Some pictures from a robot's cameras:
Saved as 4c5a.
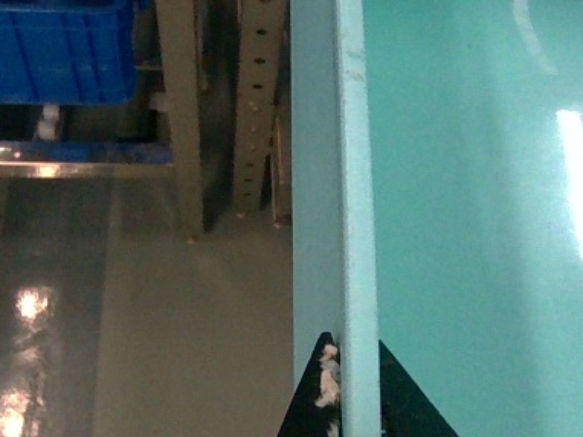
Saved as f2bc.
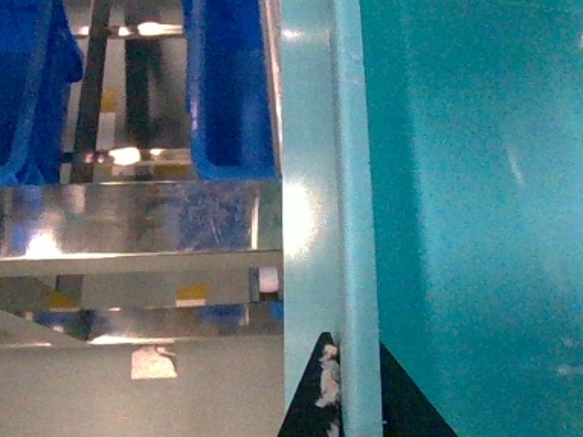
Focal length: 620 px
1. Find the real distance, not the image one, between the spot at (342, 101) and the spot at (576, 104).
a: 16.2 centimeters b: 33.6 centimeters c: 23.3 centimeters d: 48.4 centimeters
a
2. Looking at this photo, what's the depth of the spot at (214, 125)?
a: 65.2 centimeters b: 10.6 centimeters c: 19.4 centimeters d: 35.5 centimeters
a
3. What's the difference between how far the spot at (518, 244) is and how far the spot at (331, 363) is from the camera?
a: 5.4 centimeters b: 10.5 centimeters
b
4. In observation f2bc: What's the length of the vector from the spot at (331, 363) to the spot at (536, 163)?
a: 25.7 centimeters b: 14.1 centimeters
b
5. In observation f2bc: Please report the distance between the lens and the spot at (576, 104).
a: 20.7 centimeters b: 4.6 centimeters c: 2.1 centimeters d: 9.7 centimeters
a
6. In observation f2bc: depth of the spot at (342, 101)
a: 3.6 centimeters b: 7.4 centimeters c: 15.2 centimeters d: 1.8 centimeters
b
